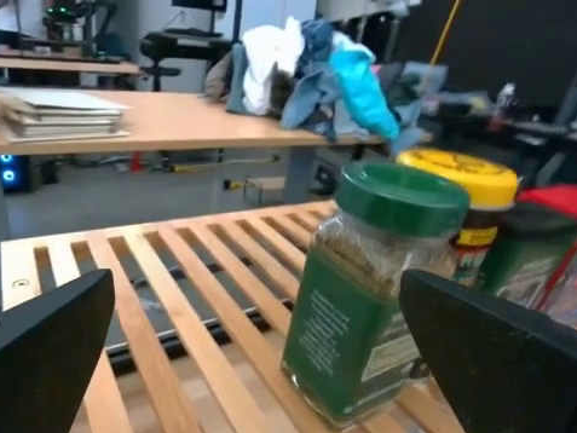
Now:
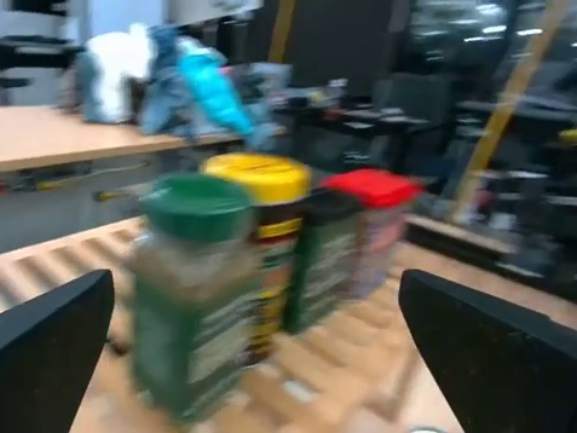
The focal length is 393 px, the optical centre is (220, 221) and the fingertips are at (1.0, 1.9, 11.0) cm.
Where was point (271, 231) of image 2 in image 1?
[469, 238]
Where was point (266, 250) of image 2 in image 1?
[460, 258]
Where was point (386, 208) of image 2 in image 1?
out of view
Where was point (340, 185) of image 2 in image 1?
[544, 201]
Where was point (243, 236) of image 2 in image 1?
[449, 237]
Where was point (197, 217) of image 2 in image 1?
[409, 207]
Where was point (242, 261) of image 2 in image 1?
[442, 265]
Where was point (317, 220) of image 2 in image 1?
[520, 235]
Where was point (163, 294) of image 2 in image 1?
[352, 283]
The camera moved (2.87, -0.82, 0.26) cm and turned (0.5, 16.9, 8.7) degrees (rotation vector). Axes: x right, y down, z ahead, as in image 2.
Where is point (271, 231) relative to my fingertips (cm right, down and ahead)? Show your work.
Match in image 1: (469, 238)
Lens distortion: small
Corrected for the turn = (469, 238) rotated by (-0.5, -16.9, -8.7) degrees = (329, 214)
Shift in x = 329 − 271 = 58 px
Pixels from centre = 329 − 220 = 109 px
Depth = (focal length × move right − pixels from centre × move ahead) ÷ shift = (393 × 2.87 − 109 × 0.26) ÷ 58 = (1127.91 − 28.34) ÷ 58 = 1099.57 ÷ 58 = 19.0 cm
Right of the camera = (x − centre x) × depth ÷ focal length = (271 − 220) × 19.0 ÷ 393 = 2.5 cm
Down from the camera = (y − centre y) × depth ÷ focal length = (231 − 221) × 19.0 ÷ 393 = 0.5 cm
From the fingertips = (right, down, depth) − fingertips = (2.5, 0.5, 19.0) − (1.0, 1.9, 11.0) = (1.5, -1.4, 8.0) cm
Would the fingertips close on that exact spot? no
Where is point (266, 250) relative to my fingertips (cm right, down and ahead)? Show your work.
Match in image 1: (460, 258)
Lens distortion: small
Corrected for the turn = (460, 258) rotated by (-0.5, -16.9, -8.7) degrees = (325, 233)
Shift in x = 325 − 266 = 59 px
Pixels from centre = 325 − 220 = 105 px
Depth = (focal length × move right − pixels from centre × move ahead) ÷ shift = (393 × 2.87 − 105 × 0.26) ÷ 59 = (1127.91 − 27.3) ÷ 59 = 1100.61 ÷ 59 = 18.7 cm
Right of the camera = (x − centre x) × depth ÷ focal length = (266 − 220) × 18.7 ÷ 393 = 2.2 cm
Down from the camera = (y − centre y) × depth ÷ focal length = (250 − 221) × 18.7 ÷ 393 = 1.4 cm
From the fingertips = (right, down, depth) − fingertips = (2.2, 1.4, 18.7) − (1.0, 1.9, 11.0) = (1.2, -0.5, 7.7) cm
Would the fingertips close on that exact spot? no
